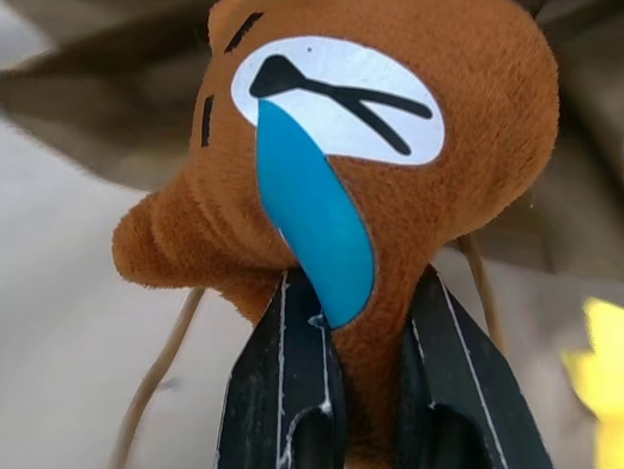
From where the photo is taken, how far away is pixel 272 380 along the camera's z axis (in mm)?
63

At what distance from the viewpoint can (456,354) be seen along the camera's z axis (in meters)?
0.066

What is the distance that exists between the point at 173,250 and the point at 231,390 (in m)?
0.036

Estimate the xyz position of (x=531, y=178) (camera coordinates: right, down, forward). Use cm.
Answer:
(4.1, -1.1, 8.9)

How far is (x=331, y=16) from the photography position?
80mm

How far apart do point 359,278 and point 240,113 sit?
0.112 feet

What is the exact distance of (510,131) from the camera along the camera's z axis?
3.16 inches

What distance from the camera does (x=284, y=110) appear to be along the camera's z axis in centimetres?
7.4

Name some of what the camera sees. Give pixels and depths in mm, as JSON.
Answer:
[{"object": "brown toy", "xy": [369, 154], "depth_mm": 71}]

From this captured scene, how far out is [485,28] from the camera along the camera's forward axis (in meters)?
0.080

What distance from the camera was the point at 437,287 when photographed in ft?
0.261

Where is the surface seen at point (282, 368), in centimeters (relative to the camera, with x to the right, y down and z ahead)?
(-0.4, 1.8, 6.3)

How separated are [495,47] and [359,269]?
0.149ft

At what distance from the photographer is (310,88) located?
75 millimetres

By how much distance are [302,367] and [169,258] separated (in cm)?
4.3
